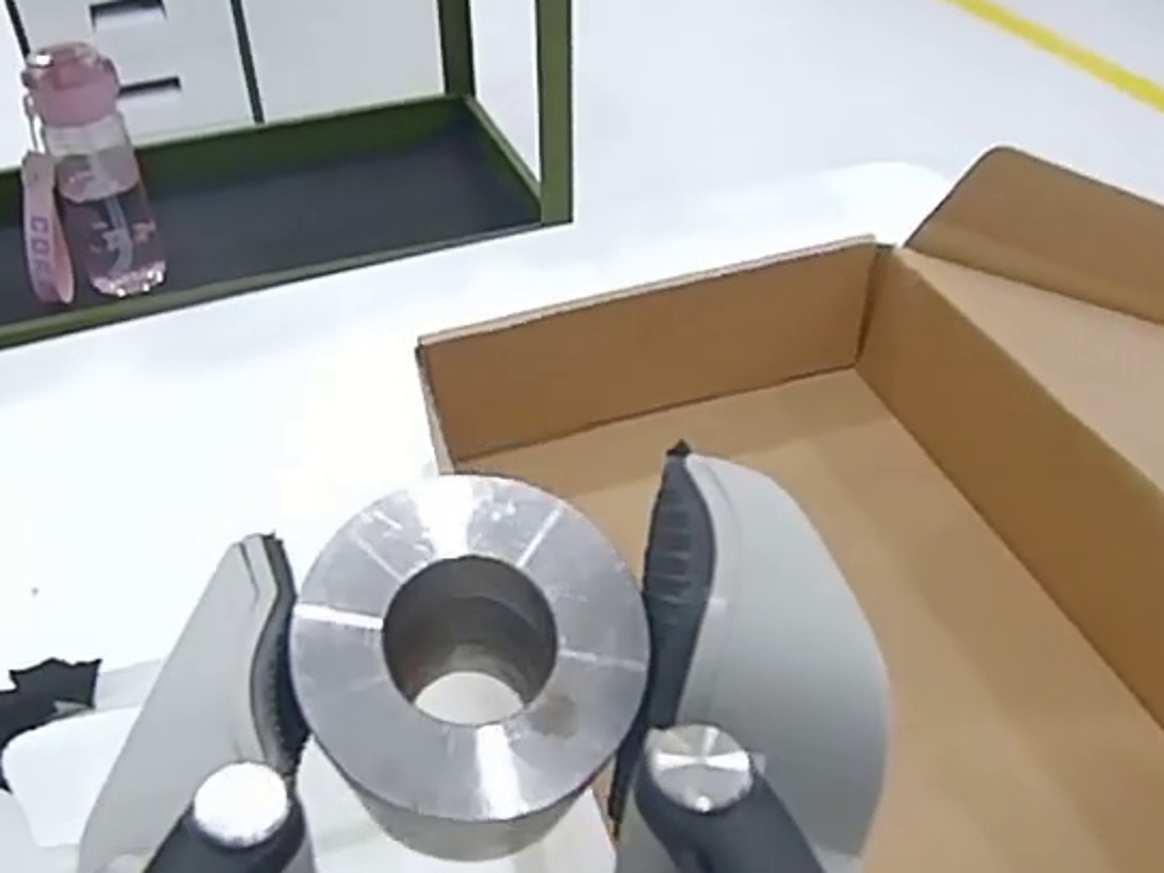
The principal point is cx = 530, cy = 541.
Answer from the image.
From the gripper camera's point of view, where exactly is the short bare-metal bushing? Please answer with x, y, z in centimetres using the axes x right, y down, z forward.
[-0.1, 0.2, 11.7]
